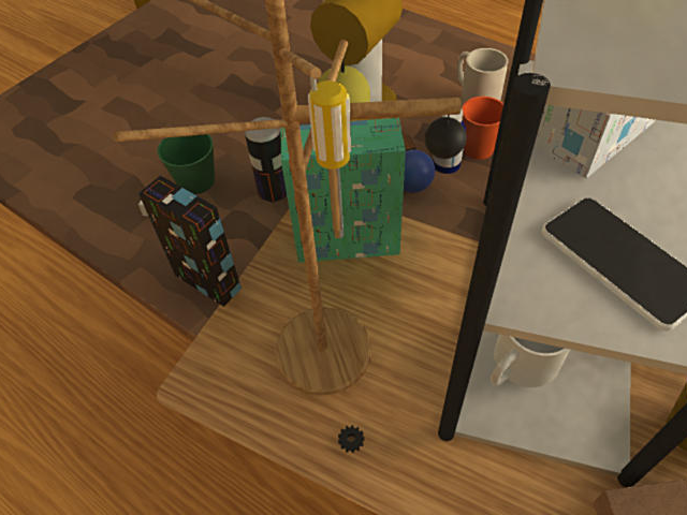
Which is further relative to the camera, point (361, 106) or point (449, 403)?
point (449, 403)

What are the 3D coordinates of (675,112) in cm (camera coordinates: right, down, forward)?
(17.4, -7.6, 32.1)

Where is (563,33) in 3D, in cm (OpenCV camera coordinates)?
(12.8, -13.1, 35.7)

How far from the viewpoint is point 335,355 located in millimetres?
785

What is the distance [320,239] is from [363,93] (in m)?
0.291

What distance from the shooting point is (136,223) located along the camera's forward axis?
0.957 m

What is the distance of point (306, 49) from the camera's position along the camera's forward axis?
47.95 inches

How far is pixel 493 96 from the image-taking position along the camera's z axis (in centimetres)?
102.7

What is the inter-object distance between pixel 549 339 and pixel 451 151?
17.8 centimetres

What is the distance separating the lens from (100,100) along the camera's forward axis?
1149 mm

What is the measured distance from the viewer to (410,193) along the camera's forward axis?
971 millimetres

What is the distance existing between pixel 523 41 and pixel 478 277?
0.384 meters

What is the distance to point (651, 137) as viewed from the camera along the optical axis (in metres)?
0.653

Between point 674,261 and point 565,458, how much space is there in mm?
274

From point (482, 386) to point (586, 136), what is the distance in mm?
326

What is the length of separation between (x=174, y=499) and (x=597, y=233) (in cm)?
119.1

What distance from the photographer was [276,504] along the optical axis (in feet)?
4.545

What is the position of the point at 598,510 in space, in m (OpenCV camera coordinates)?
(0.276, 0.274, 0.664)

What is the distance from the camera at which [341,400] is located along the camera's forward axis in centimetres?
76.2
